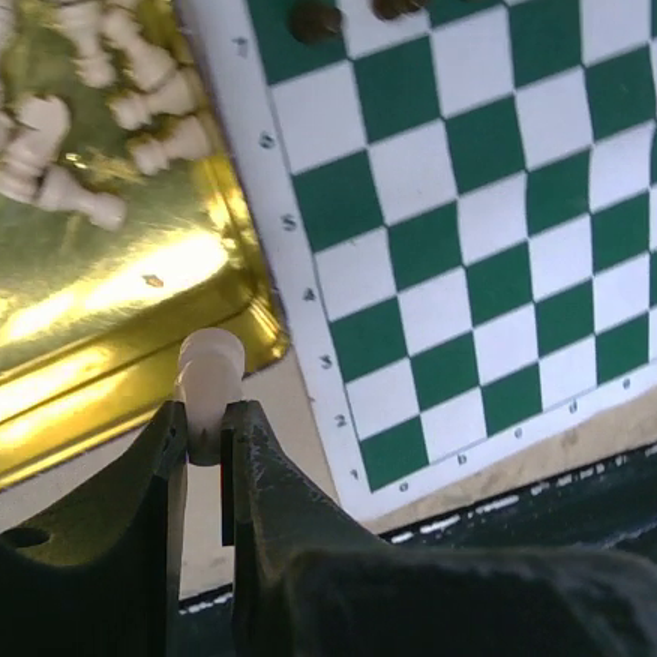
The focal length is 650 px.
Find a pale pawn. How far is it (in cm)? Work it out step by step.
Location: (173, 101)
Endpoints: (117, 120), (198, 84)
Span in the image = √((198 − 117)² + (120 − 84)²) = 89 px
Physical span ≈ 3.1 cm
Depth = focal length × physical span ÷ span in the image = 650 × 3.1 ÷ 89 = 22.6 cm
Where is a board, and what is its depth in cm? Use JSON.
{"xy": [539, 164], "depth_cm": 30.3}
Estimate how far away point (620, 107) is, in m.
0.304
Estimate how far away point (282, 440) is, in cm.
32.5
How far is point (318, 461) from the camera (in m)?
0.336
